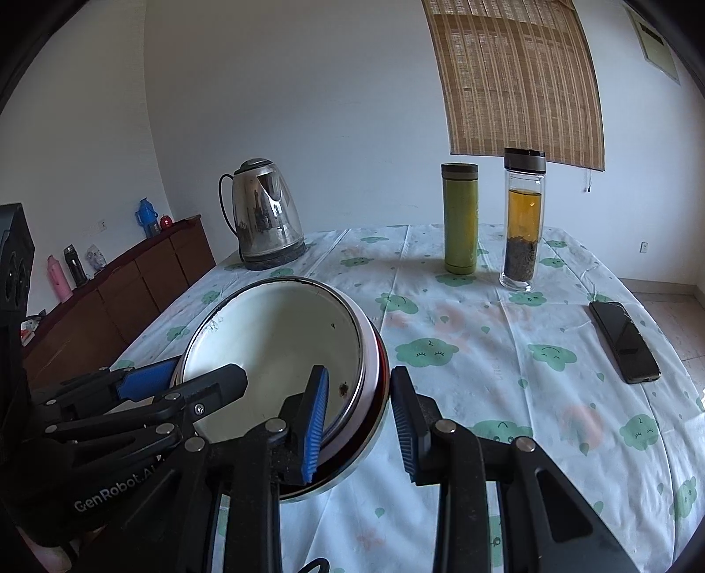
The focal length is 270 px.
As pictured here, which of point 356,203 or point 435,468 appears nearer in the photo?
point 435,468

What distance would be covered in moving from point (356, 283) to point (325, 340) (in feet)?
0.99

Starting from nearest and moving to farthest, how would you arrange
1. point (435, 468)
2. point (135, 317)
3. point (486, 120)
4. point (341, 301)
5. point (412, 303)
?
point (435, 468)
point (341, 301)
point (412, 303)
point (486, 120)
point (135, 317)

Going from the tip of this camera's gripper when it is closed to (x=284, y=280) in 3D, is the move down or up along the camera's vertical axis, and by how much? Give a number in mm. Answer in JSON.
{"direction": "up", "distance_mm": 51}

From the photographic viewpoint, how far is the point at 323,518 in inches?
6.30

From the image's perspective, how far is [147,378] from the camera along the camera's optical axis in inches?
4.80

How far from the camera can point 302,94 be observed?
1.37 metres

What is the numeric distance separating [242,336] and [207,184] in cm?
234.6

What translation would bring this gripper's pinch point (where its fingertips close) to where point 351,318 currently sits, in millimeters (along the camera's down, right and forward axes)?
(-29, -3, 6)

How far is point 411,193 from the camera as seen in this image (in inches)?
63.63

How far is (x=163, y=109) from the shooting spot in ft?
5.04

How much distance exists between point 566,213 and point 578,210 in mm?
111

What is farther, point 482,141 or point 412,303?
point 482,141

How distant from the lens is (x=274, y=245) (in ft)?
1.90

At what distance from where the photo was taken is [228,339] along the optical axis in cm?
16.0

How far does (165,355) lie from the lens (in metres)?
0.36

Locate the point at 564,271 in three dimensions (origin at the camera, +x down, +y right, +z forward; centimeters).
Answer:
(-5.9, 39.2, 39.4)

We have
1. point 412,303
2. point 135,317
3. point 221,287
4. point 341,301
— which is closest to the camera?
point 341,301

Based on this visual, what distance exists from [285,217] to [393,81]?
1380mm

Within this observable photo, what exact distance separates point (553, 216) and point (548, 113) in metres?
0.71

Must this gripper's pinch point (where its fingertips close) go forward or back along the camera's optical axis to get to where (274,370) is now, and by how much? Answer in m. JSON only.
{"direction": "forward", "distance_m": 0.044}

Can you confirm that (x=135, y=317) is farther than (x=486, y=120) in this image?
Yes

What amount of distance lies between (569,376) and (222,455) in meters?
0.32

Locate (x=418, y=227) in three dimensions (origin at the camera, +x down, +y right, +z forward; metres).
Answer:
(-0.194, 0.162, 0.663)

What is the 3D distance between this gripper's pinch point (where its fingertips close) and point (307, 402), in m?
0.04

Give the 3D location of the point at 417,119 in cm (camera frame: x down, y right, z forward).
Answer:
(-111.9, 38.1, 134.2)

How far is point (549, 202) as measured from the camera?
4.496ft
